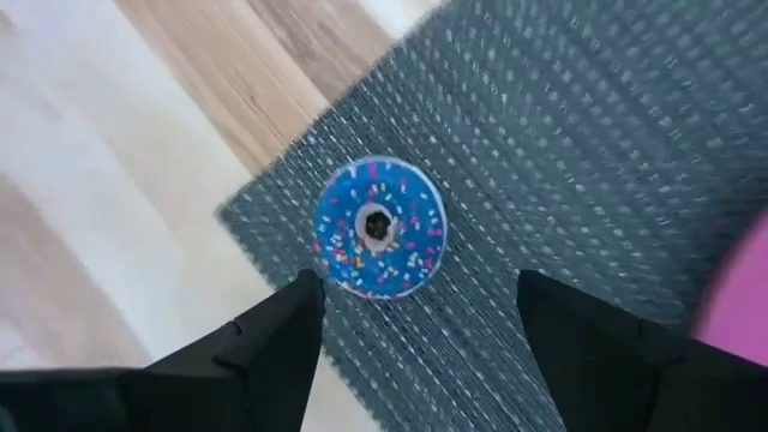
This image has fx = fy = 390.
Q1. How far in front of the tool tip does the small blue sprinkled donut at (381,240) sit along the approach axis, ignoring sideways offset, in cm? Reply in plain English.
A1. The approach-axis offset between the TCP and the small blue sprinkled donut at (381,240) is 3.0 cm.

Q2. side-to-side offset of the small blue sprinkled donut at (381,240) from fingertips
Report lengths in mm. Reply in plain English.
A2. Relative to the jaws, the side-to-side position of the small blue sprinkled donut at (381,240) is 12 mm left.

